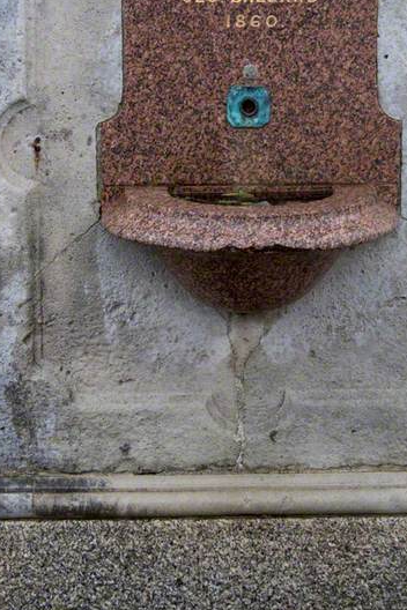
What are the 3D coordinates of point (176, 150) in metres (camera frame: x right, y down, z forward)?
(-0.07, -0.40, 3.39)

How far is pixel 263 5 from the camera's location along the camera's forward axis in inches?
130

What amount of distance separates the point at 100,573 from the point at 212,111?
1.24 meters

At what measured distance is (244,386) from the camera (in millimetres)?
3507

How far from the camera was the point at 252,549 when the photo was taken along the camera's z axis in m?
3.48

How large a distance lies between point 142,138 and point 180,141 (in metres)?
0.10

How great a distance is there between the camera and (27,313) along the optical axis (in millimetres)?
3473

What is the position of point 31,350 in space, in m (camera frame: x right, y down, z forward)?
(-0.45, 0.12, 3.50)

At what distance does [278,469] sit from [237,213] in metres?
0.80

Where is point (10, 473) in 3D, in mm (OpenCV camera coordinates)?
(-508, 443, 3532)

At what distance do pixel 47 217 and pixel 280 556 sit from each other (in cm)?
108

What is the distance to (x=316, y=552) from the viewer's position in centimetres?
349

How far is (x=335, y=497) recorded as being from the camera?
3459 millimetres

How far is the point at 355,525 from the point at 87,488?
71 centimetres

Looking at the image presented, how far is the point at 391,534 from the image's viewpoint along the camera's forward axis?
3470mm

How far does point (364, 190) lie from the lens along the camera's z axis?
3.40 metres

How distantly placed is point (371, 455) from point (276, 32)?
3.76 feet

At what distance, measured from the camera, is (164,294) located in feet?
11.3
